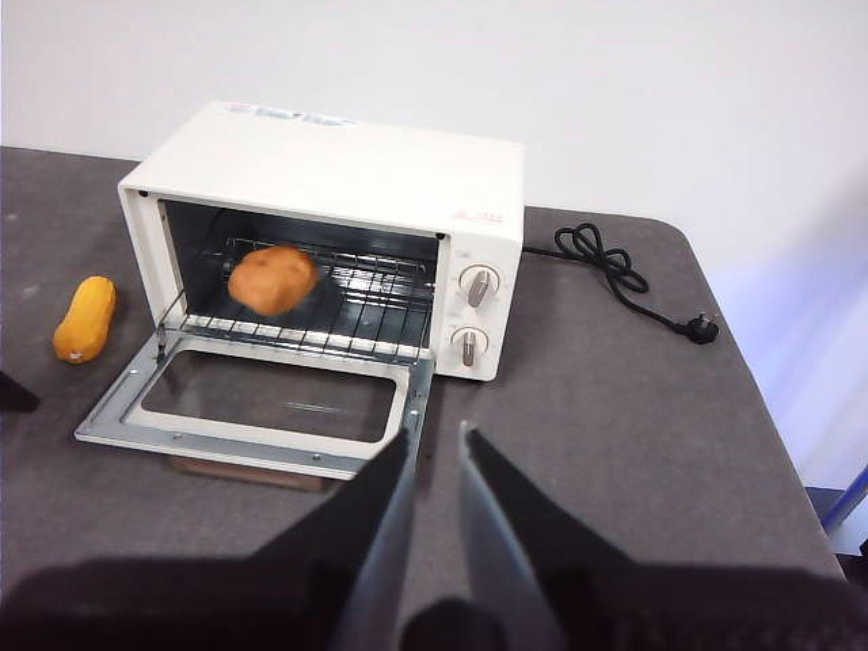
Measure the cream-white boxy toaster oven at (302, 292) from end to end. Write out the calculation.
Real size ≈ 35.7 cm
Opposite edges: (140, 269), (506, 321)
Size in the image = √((506 − 140)² + (321 − 269)²) = 370 px
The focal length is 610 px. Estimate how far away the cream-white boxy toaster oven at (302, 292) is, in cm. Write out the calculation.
Depth = focal length × real size / size in the image = 610 × 35.7 / 370 = 58.9 cm
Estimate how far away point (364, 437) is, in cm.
60.7
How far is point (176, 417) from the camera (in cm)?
55.2
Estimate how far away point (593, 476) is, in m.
0.60
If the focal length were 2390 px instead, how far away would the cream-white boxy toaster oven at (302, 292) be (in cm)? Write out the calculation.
Depth = focal length × real size / size in the image = 2390 × 35.7 / 370 = 230.6 cm
